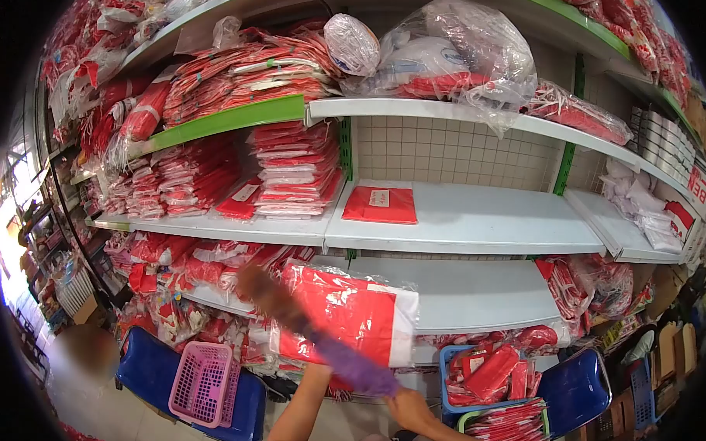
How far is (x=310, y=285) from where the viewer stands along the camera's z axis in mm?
437

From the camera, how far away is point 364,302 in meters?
0.453

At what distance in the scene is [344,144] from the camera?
769 mm

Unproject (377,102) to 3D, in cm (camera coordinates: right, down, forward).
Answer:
(4.1, -20.3, 37.4)

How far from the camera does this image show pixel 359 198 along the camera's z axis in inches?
26.60

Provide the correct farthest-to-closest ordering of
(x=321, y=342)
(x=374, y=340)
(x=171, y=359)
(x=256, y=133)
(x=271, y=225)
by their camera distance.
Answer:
1. (x=171, y=359)
2. (x=271, y=225)
3. (x=256, y=133)
4. (x=374, y=340)
5. (x=321, y=342)

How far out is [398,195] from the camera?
0.697m

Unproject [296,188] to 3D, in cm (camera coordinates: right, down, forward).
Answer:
(-14.4, -8.1, 59.6)

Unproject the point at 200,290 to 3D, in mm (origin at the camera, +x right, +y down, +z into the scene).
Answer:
(-671, 306, 859)

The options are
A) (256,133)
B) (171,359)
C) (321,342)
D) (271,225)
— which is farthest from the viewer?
(171,359)

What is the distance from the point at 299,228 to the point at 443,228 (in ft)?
1.180

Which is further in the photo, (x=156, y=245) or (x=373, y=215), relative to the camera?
(x=156, y=245)

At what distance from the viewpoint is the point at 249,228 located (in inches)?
23.87

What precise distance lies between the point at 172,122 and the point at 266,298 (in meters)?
0.550

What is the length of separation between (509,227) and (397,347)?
0.431 metres

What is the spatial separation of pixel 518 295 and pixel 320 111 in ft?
3.128

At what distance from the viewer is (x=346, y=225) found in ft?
1.902

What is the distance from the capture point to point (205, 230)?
613mm

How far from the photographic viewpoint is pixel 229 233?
60.2cm

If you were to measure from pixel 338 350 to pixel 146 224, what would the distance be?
2.815 feet

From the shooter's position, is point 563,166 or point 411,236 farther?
point 563,166

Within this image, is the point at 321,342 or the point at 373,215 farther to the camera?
the point at 373,215

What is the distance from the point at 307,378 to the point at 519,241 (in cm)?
58.1
